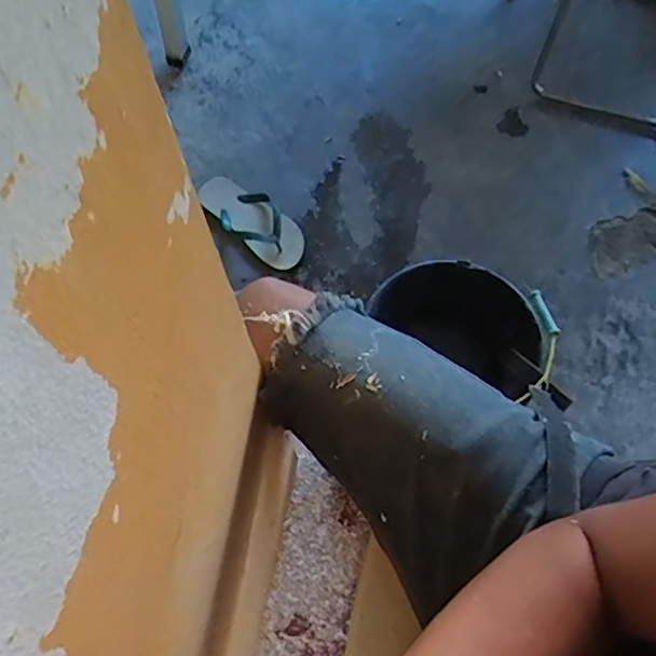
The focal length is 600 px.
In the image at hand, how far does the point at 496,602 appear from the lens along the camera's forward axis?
0.31 metres

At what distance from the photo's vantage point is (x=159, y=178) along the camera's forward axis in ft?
0.77

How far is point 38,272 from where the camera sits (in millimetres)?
162

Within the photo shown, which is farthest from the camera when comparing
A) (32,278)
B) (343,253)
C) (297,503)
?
(343,253)

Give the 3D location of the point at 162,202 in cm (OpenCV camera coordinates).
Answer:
(-6.7, -5.1, 24.3)

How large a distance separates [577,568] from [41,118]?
317 mm

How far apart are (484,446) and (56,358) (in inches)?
14.58

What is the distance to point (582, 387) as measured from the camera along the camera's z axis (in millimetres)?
1126

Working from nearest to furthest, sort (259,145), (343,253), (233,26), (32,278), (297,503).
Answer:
(32,278) → (297,503) → (343,253) → (259,145) → (233,26)

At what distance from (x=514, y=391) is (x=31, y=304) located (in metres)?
0.86

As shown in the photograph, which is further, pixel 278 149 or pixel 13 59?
pixel 278 149

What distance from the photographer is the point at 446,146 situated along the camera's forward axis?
1.36 meters

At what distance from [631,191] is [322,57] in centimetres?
77.7

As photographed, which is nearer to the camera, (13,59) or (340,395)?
(13,59)

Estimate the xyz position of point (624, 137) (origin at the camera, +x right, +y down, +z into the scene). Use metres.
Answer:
(0.656, -0.422, 1.329)

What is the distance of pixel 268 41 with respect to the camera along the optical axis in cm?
147.8

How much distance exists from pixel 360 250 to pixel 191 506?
0.91 m

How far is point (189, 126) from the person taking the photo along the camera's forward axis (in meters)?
1.36

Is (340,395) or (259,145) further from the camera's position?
(259,145)

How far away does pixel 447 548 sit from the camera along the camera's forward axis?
0.49m

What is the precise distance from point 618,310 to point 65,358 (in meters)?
1.19

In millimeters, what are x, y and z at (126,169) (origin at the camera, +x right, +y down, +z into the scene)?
(-68, -54, 204)

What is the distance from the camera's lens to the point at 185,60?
1.43 m
